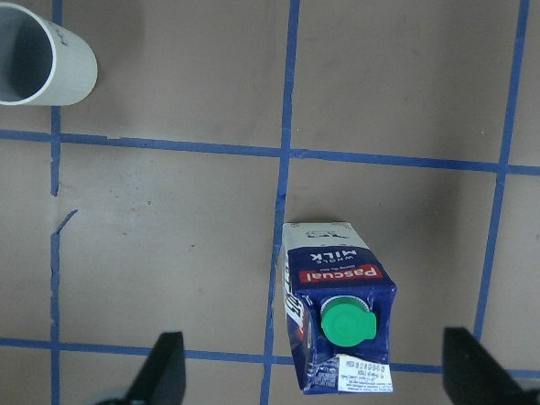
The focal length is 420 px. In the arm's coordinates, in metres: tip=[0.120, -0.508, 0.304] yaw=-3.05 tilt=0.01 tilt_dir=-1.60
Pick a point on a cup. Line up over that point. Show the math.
Cup: at (37, 64)
Going straight down, the gripper lands at: (291, 214)
Error right in the image: about -0.260 m
Error up in the image: about 0.164 m
Image right, in the arm's axes = (cos(yaw), sin(yaw)) = (cos(-3.05), sin(-3.05)) = (-0.996, -0.091)
Image up, in the arm's axes = (-sin(yaw), cos(yaw)) = (0.091, -0.996)
Move = error right * image right + error up * image up = -0.260 * (-0.996, -0.091) + 0.164 * (0.091, -0.996) = (0.274, -0.140) m
New position = tip + move = (0.120, -0.508) + (0.274, -0.140) = (0.394, -0.648) m
Length of the move = sqrt(0.274^2 + (-0.140)^2) = 0.308 m
Lined up before moving (within 0.02 m)? 0.308 >= 0.02, so no
